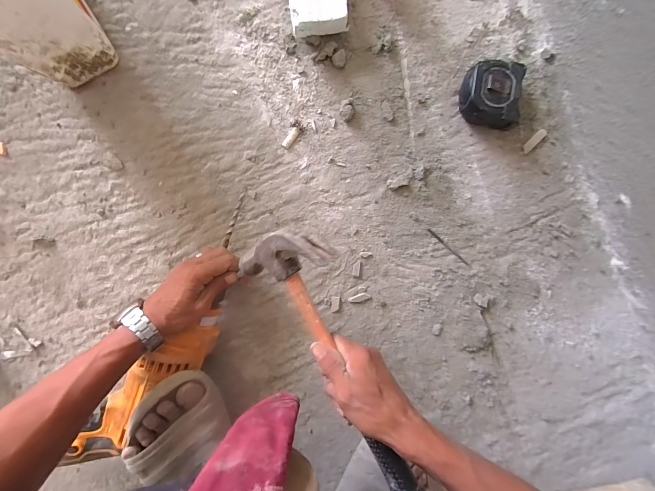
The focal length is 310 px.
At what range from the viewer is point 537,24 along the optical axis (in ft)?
1.46

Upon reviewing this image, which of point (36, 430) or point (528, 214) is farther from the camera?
point (528, 214)

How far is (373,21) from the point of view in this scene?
0.44m

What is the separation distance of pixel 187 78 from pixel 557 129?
54.2 centimetres

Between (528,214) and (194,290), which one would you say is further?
(528,214)

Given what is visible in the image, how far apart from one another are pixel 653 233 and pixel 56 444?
0.70 m

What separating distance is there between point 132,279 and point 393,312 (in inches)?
14.75

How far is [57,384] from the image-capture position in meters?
0.27

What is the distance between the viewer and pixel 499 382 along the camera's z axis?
0.47 metres

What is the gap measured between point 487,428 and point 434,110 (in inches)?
19.01

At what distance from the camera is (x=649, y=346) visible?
47.0 centimetres

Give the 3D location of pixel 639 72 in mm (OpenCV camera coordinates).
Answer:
(353, -196, 350)

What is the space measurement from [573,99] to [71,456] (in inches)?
31.37

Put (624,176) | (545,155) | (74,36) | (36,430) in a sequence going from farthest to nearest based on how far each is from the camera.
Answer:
(545,155) → (624,176) → (74,36) → (36,430)

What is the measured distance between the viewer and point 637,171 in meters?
0.39

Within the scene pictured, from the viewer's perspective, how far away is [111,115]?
42.6 cm

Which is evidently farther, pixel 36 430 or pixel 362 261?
pixel 362 261

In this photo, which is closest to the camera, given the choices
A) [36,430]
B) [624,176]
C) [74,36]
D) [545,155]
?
[36,430]

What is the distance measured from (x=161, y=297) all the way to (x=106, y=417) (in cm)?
17.5

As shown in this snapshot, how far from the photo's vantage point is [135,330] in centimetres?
32.8

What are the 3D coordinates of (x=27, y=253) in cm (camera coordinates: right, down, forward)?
(-41.2, 1.0, 42.6)

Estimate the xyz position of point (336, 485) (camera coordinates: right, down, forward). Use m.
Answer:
(0.014, 0.354, 0.457)

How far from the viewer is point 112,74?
0.43 m
